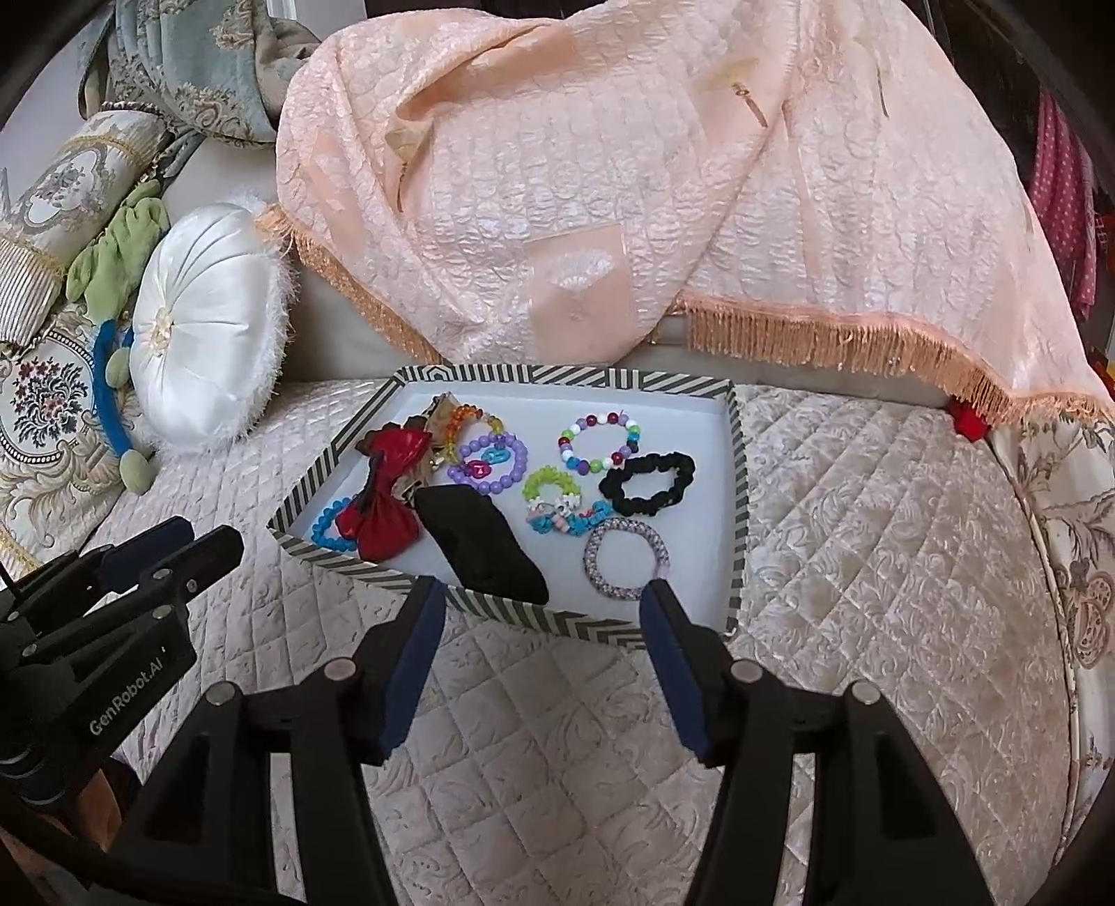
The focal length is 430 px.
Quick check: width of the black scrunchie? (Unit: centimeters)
6.7
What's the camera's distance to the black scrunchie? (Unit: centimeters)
30.7
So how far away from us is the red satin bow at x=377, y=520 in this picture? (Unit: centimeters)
29.1
